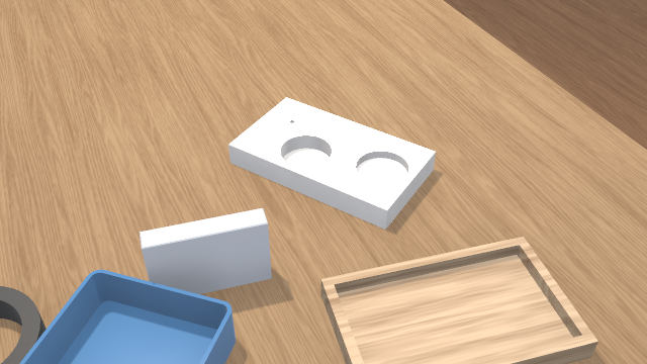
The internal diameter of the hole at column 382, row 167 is 2.0 inches.
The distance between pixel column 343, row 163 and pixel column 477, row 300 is 7.3 inches.
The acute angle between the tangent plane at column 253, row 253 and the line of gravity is 0 degrees.
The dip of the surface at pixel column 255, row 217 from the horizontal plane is 0 degrees.
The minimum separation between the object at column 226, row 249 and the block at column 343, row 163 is 3.6 inches.
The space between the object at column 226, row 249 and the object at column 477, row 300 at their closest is 1.8 inches.
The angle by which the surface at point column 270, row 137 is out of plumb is 90 degrees.
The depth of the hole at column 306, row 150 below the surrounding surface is 0.6 inches.
